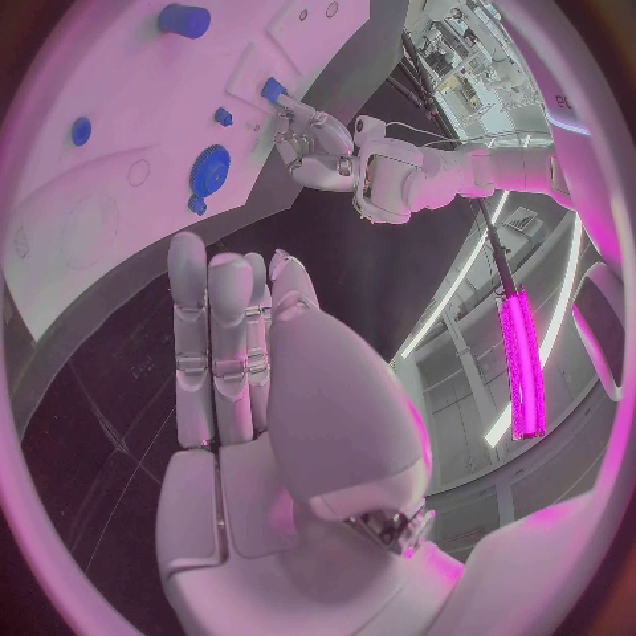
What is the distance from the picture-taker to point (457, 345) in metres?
1.83

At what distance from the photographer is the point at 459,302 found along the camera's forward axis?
2.48m

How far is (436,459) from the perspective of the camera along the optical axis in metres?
1.62

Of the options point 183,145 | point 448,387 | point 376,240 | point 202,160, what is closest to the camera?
point 183,145

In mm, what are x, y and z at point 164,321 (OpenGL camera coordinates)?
(-598, -13, -585)

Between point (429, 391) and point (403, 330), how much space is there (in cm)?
182.3

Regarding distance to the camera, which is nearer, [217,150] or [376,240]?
[217,150]

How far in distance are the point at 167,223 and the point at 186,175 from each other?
2.32 inches

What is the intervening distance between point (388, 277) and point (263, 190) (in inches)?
32.33

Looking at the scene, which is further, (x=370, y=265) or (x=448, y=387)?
(x=448, y=387)

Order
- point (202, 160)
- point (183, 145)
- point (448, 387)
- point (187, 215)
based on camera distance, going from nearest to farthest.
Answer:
1. point (183, 145)
2. point (202, 160)
3. point (187, 215)
4. point (448, 387)

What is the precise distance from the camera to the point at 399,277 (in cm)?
97.7

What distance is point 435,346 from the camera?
2.44 metres

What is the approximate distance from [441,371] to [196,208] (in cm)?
310.0

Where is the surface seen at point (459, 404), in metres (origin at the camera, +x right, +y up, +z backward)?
(1.936, -0.923, -1.781)

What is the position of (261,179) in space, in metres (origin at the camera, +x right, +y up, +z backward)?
(-0.114, 0.250, -0.352)

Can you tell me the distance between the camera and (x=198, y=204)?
0.20 metres

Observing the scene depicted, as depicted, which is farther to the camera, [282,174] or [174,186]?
[282,174]

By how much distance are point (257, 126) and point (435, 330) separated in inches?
125.56

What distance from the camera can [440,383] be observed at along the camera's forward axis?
2.15m

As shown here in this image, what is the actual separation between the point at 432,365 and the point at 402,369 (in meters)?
0.88

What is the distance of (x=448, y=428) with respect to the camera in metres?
1.73

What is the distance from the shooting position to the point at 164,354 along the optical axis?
21.87 inches
